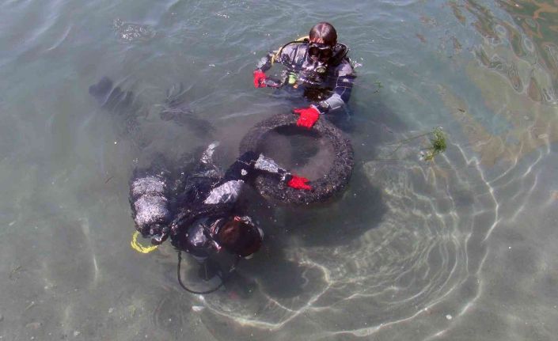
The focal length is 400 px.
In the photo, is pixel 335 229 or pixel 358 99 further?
pixel 358 99

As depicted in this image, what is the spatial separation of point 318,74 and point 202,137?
1.93m

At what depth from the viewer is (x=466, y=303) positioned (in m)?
4.11

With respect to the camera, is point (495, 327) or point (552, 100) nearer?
point (495, 327)

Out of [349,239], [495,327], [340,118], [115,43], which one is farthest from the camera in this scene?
[115,43]

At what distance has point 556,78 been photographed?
6496 mm

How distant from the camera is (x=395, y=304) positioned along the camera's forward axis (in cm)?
414

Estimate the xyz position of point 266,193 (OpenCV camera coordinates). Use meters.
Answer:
(-0.15, 0.27, 4.59)

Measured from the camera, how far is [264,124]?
5312mm

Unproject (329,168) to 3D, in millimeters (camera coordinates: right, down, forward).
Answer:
(617, -19, 4812)

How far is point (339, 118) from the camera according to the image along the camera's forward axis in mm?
5902

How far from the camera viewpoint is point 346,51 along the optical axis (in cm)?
536

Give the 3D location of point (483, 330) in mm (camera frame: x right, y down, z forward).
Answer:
(2018, 1580, 3904)

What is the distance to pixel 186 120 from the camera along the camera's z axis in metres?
6.14

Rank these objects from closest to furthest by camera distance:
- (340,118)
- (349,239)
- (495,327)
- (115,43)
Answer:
(495,327) < (349,239) < (340,118) < (115,43)

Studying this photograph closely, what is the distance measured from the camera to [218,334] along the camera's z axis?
3.99 metres

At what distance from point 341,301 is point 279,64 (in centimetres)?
423

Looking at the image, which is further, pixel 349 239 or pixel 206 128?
pixel 206 128

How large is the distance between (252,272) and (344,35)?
5.14 metres

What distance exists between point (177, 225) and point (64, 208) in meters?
1.89

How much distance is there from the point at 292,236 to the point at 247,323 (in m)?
1.12

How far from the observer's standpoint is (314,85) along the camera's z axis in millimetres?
5969

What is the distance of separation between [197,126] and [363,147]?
2.51 m
